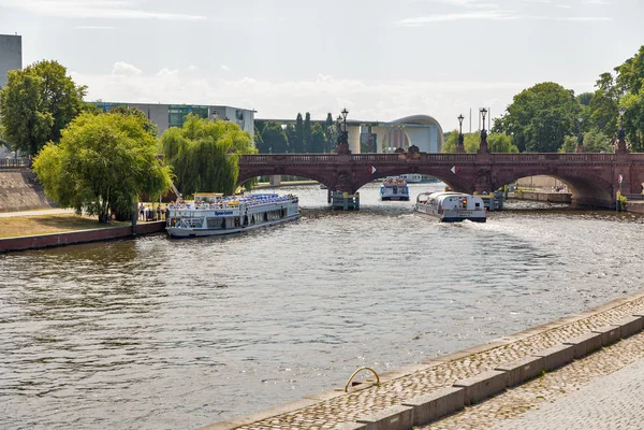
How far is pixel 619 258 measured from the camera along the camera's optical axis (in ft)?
240

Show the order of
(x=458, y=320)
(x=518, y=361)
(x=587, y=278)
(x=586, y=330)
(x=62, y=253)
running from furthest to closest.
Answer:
(x=62, y=253) → (x=587, y=278) → (x=458, y=320) → (x=586, y=330) → (x=518, y=361)

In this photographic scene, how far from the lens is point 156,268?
66812 mm

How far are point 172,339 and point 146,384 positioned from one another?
7.87 meters

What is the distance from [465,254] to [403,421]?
52850mm

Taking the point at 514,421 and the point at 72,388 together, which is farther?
the point at 72,388

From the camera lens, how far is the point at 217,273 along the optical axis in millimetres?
64250

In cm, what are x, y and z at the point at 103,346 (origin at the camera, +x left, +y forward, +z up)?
(857, 4053, -516)

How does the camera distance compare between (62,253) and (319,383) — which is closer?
(319,383)

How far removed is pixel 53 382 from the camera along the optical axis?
34.8 metres

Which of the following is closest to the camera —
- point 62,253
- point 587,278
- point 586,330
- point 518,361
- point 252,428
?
point 252,428

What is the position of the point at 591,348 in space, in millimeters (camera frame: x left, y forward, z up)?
(-8666, 33156, -4290)

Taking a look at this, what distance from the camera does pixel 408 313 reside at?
158 feet

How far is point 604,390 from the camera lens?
28.0 metres

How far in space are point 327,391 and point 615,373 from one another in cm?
870

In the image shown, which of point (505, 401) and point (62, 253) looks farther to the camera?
point (62, 253)

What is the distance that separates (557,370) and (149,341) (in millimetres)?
17773

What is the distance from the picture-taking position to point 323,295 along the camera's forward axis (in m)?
54.5

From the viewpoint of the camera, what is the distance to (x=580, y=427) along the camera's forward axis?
24391mm

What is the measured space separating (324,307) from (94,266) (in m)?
23.3

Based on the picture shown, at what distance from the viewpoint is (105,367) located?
3703 centimetres

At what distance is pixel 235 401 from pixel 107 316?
1727 cm

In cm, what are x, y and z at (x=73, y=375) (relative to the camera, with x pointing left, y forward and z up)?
(858, 3566, -554)
